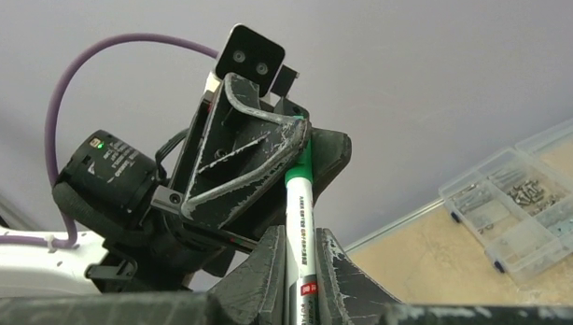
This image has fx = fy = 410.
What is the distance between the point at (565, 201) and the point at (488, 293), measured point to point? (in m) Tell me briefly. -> Close to 0.152m.
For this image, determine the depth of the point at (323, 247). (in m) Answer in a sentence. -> The point at (323, 247) sits about 0.117m away.
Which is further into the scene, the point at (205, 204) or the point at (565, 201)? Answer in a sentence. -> My answer is the point at (565, 201).
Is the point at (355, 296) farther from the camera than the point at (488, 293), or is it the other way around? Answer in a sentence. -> My answer is the point at (488, 293).
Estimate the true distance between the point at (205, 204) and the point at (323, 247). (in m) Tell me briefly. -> 0.087m
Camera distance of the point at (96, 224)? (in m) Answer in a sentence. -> I'd estimate 0.281m.
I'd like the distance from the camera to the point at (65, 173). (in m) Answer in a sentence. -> I'd say 0.275m.
